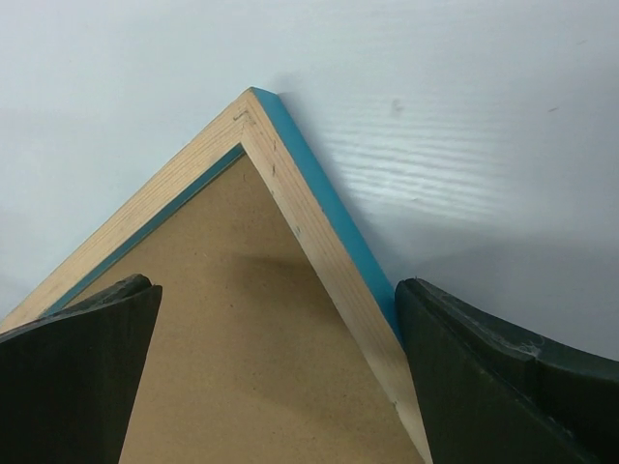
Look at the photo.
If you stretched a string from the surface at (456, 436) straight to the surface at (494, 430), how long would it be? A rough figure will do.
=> approximately 2 centimeters
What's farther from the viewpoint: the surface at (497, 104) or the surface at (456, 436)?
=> the surface at (497, 104)
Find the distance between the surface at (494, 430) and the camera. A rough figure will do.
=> approximately 8 centimeters
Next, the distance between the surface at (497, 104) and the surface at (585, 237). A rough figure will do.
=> approximately 5 centimeters
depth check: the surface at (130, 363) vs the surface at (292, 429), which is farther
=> the surface at (292, 429)
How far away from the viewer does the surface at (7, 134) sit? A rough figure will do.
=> approximately 25 centimeters
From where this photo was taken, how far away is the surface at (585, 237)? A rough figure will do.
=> approximately 13 centimeters
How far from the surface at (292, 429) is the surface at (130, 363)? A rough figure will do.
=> approximately 9 centimeters
